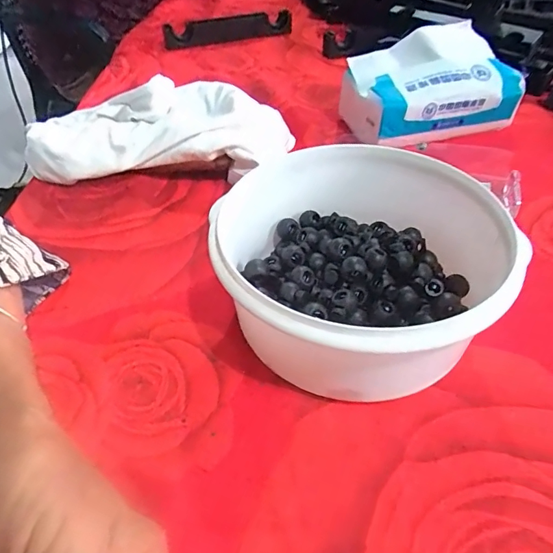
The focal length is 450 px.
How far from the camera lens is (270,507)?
0.211 metres

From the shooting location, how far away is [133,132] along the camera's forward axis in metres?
0.396

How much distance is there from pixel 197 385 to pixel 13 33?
94.1cm

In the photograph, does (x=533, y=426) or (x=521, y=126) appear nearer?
(x=533, y=426)

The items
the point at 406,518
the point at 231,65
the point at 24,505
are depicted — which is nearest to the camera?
the point at 24,505

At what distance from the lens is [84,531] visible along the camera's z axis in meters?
0.152

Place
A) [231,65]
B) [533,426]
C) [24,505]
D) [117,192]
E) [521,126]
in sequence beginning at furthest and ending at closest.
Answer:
[231,65] → [521,126] → [117,192] → [533,426] → [24,505]

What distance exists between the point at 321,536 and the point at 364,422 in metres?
0.060

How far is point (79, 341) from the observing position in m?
0.280

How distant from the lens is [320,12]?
29.71 inches

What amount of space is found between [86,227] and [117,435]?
18.7cm

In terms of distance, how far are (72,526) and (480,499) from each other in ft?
0.580

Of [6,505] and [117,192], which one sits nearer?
[6,505]

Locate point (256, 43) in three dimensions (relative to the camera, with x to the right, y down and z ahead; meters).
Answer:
(-0.030, -0.347, 0.665)

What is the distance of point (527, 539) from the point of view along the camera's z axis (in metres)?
0.197

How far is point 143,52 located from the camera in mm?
647

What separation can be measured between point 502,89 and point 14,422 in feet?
1.540

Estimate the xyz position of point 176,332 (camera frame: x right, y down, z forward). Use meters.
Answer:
(-0.064, 0.036, 0.286)

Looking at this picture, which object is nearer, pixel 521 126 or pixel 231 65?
pixel 521 126

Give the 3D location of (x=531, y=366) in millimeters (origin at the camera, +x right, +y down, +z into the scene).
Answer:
(149, 52, 260)

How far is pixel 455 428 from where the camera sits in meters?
0.236

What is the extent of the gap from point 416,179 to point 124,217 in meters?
0.230

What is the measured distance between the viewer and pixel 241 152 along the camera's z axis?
376mm
